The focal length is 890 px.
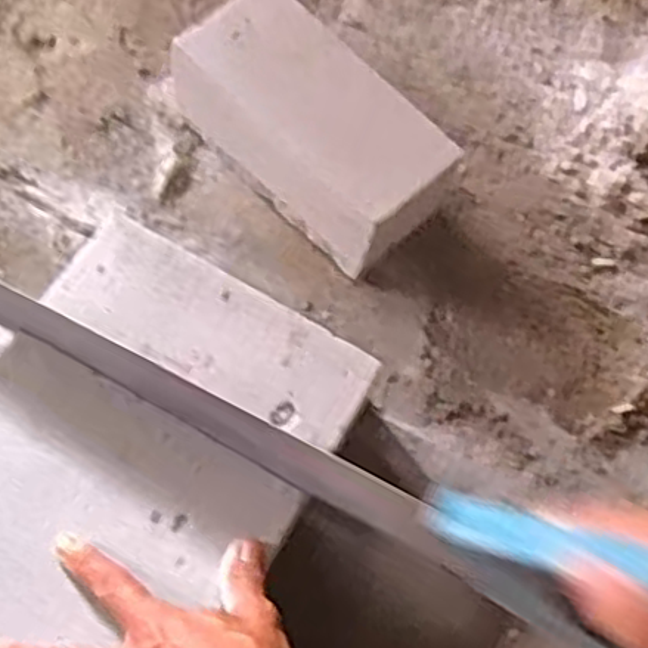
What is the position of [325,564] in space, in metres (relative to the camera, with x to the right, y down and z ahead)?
(0.001, 0.147, 0.552)

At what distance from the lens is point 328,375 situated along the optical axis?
1.745 ft

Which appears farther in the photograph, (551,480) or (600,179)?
(600,179)

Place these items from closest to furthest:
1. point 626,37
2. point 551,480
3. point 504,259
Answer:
point 551,480
point 504,259
point 626,37

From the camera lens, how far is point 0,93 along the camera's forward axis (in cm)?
67.3

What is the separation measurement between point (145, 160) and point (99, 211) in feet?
0.18

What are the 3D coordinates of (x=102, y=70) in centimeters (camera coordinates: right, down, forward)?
(-17.3, -19.8, 68.3)

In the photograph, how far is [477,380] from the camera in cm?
61.2

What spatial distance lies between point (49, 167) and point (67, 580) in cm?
31.5

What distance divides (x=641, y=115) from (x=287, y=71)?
0.27 m

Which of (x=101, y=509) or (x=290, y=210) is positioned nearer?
(x=101, y=509)

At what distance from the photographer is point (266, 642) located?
1.330ft

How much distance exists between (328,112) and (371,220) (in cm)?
8.7

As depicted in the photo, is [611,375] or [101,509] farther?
[611,375]

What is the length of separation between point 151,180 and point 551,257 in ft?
0.97

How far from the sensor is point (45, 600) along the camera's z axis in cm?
46.9

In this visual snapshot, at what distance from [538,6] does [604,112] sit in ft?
0.38

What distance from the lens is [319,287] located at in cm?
62.8

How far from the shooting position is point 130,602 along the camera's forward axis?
1.456 ft

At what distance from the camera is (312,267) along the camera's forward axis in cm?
63.3

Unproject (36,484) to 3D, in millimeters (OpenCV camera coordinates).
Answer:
(-160, 89, 493)

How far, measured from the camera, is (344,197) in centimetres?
56.9

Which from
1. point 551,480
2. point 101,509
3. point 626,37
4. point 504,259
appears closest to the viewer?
point 101,509
